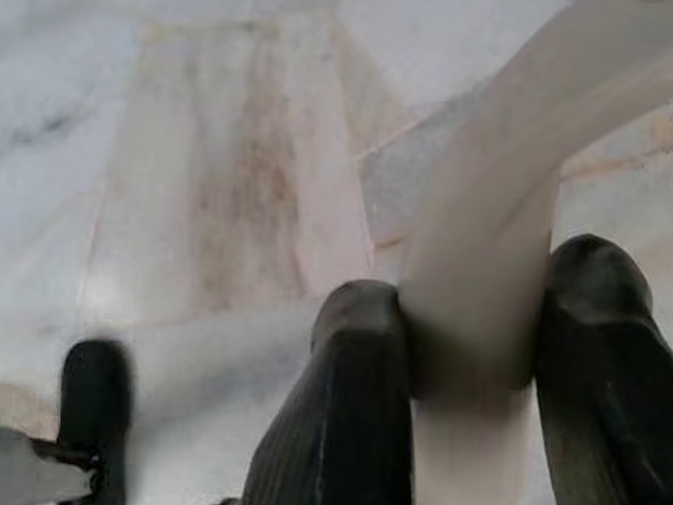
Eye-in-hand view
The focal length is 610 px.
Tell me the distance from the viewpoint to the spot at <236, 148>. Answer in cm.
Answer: Around 71.4 cm
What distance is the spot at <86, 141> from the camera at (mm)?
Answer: Around 724 mm
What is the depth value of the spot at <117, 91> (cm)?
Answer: Around 73.1 cm
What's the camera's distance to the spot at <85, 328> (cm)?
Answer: Around 69.8 cm
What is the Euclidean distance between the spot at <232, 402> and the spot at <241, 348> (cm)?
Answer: Around 5.9 cm
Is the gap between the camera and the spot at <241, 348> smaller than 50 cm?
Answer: No
